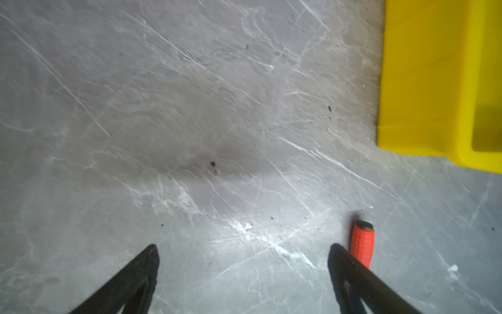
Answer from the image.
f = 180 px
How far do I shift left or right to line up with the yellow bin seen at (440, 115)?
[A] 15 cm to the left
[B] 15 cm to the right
[B]

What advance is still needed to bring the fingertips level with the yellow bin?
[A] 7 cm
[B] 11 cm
[A]

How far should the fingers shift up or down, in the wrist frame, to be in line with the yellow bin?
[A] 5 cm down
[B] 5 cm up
[B]

